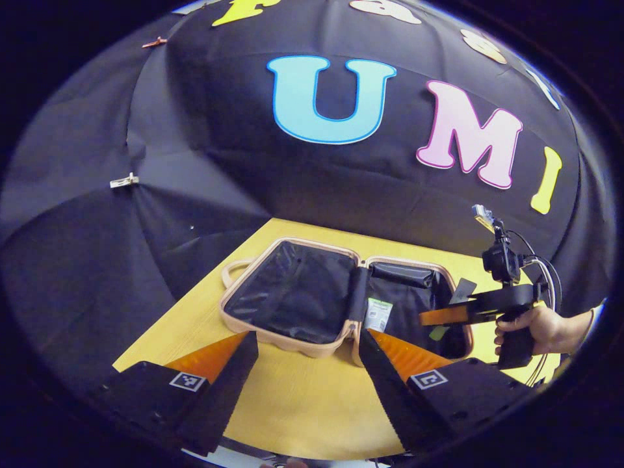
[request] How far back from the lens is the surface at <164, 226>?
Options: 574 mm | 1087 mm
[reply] 574 mm
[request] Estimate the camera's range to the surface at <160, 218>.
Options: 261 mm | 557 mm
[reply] 557 mm
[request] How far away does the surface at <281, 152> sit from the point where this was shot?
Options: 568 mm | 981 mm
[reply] 568 mm
